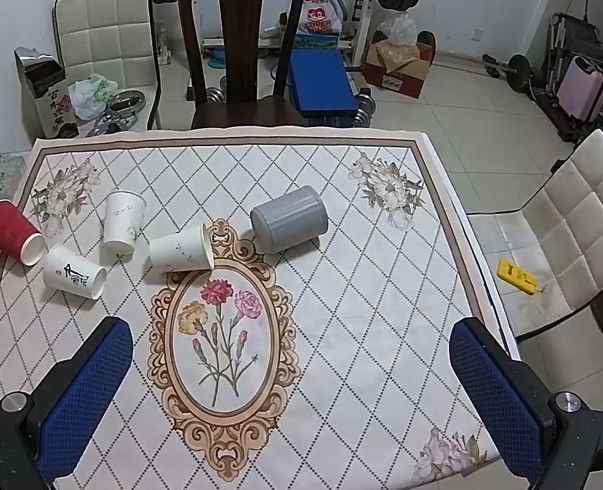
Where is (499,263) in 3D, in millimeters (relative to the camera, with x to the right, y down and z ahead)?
(602, 67, 1044)

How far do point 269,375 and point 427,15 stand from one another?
2670 mm

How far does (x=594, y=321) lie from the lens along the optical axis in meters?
1.413

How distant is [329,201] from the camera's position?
0.700 metres

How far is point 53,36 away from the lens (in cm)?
106.8

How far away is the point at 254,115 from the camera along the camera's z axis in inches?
52.19

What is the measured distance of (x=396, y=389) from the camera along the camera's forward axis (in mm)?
521

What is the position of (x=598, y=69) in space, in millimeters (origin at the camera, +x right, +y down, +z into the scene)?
(2134, -1165, 1851)

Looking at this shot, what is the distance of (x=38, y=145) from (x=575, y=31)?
3.461m

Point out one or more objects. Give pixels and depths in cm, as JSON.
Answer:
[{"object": "grey cup", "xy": [289, 217], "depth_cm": 57.6}, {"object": "red ribbed cup", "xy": [13, 232], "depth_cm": 50.2}, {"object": "white cup", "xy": [123, 219], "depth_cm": 56.0}, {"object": "white padded chair", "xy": [595, 224], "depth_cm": 86.5}]

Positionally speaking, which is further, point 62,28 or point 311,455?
point 62,28

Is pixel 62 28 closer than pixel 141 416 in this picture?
No

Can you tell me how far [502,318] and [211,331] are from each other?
19.34 inches

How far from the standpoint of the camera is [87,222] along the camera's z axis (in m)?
0.612

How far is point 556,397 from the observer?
0.071 meters

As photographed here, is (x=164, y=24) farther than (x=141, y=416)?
Yes

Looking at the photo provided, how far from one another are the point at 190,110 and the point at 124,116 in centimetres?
72.0

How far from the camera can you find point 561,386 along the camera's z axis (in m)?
1.232
